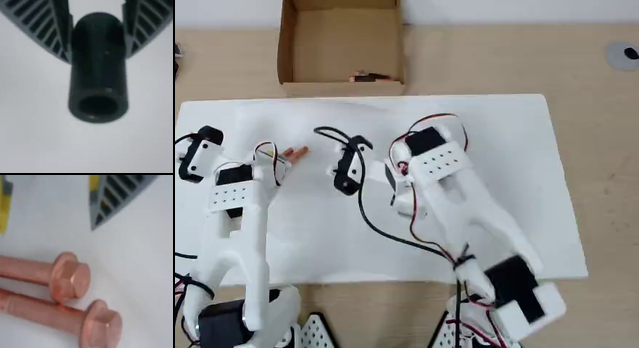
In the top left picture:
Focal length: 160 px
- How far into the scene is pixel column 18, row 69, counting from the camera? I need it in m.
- About 0.179 metres.
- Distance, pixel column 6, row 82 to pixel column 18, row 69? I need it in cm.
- About 2.4 centimetres.
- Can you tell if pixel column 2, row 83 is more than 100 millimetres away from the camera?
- Yes.
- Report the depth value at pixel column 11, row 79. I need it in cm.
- About 18.5 centimetres.
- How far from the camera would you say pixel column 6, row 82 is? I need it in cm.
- About 18.7 centimetres.
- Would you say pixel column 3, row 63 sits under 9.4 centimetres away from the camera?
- No.
